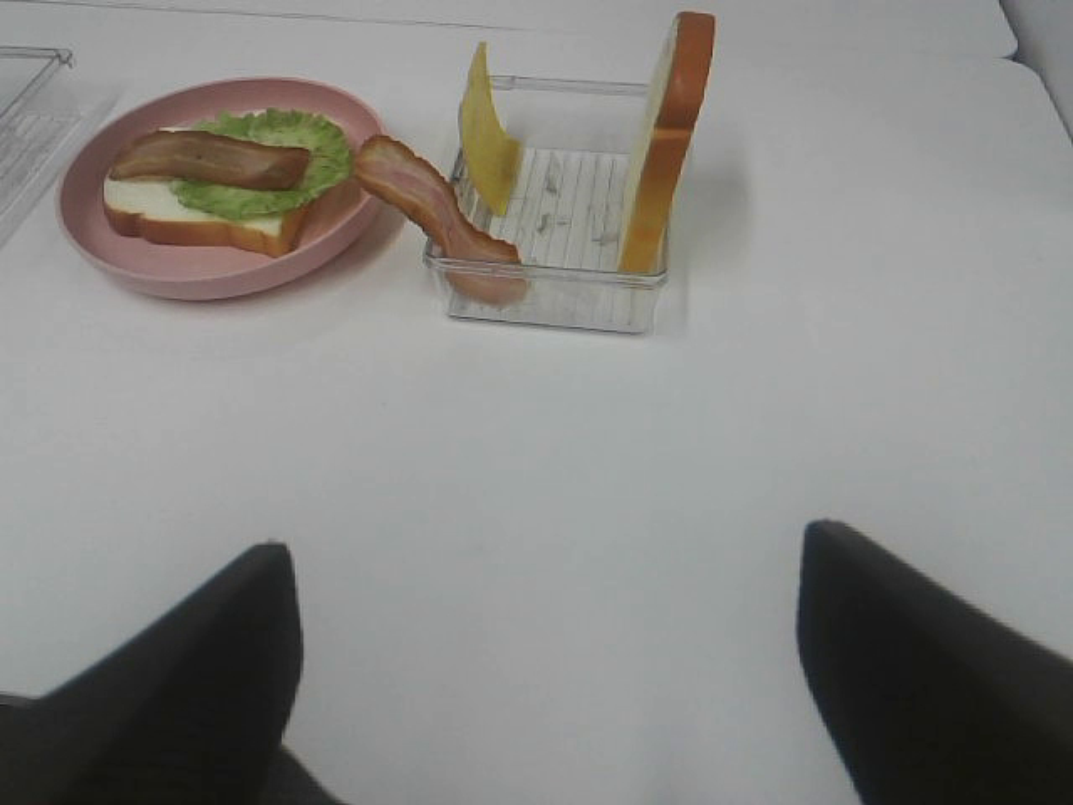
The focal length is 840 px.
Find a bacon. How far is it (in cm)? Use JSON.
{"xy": [180, 155], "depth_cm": 53.5}
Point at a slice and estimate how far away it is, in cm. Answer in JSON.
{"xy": [679, 79], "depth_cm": 42.6}
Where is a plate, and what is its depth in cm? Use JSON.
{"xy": [176, 272], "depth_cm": 50.9}
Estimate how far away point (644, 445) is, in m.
0.428
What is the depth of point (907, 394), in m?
0.447
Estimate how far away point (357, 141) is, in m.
0.576
